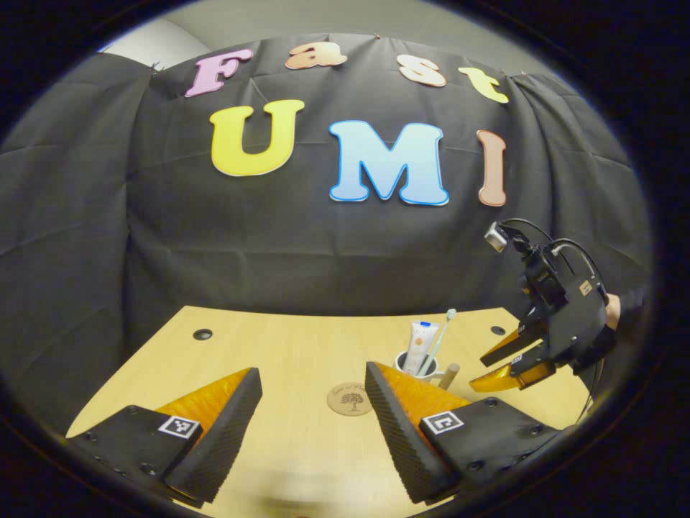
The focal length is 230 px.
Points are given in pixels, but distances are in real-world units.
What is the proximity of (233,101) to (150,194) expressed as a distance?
522 millimetres

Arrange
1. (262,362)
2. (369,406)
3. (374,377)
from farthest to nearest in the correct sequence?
(262,362), (369,406), (374,377)

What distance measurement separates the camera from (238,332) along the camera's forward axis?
58.2cm

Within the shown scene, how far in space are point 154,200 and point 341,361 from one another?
90.5 cm

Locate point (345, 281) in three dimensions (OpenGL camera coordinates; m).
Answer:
(0.002, -0.088, -0.776)

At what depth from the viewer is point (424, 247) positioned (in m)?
0.759

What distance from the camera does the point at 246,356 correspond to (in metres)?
0.487

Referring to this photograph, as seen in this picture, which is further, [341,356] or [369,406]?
[341,356]

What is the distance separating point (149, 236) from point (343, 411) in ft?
3.053

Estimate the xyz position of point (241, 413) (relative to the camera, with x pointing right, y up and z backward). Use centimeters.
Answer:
(-5.0, -9.3, -8.4)

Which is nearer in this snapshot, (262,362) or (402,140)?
(262,362)

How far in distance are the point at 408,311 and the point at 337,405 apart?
1.693 ft

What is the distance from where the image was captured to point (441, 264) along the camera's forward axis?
779 mm

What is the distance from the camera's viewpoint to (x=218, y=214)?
0.679 metres

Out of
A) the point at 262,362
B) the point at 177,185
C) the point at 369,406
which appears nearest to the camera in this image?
the point at 369,406

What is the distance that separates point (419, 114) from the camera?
66.5 centimetres

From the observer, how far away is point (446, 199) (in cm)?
72.2

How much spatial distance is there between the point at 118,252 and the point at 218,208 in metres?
0.492

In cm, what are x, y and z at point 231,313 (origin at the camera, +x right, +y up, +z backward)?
(-37.6, -21.0, -67.6)

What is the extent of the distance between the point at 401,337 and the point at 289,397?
0.383 m

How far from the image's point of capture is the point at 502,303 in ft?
2.767

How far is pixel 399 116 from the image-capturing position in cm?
66.7

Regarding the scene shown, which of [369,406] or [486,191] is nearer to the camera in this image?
[369,406]
